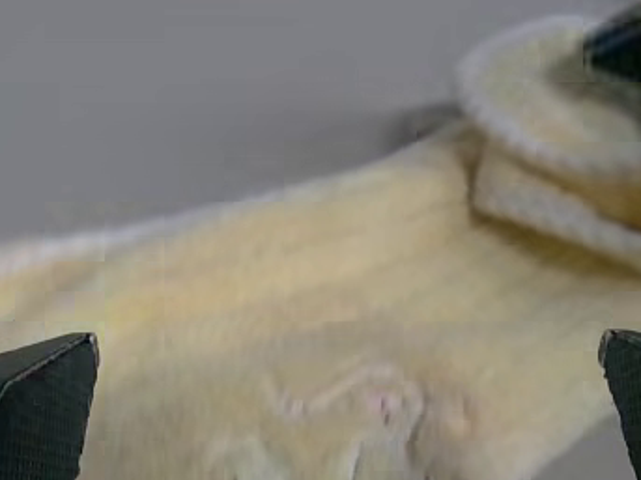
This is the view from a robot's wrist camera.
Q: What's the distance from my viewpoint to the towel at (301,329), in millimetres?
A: approx. 171 millimetres
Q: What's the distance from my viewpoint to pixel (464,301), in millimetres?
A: approx. 196 millimetres
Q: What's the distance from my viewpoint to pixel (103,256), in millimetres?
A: approx. 172 millimetres
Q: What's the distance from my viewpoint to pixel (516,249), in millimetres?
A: approx. 219 millimetres
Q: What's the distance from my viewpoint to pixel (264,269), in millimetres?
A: approx. 183 millimetres
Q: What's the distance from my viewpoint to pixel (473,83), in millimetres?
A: approx. 247 millimetres
